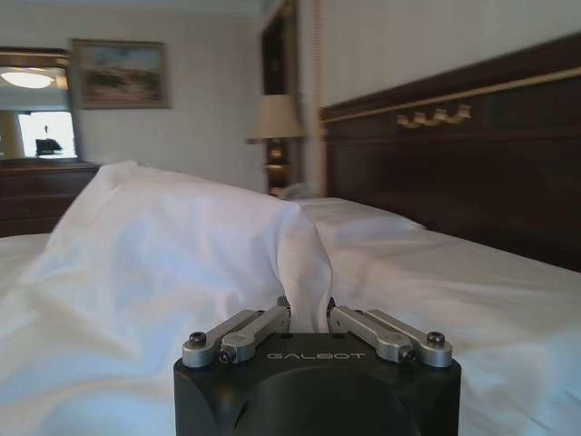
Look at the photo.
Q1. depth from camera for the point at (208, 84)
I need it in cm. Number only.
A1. 359.0

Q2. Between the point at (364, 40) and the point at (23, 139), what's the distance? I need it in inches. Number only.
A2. 122.7

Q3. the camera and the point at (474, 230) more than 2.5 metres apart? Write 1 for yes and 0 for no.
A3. 0

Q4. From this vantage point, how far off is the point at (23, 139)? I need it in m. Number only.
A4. 3.164

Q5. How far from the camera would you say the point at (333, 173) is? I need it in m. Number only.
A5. 2.148

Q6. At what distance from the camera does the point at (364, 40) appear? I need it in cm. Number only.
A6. 175.2

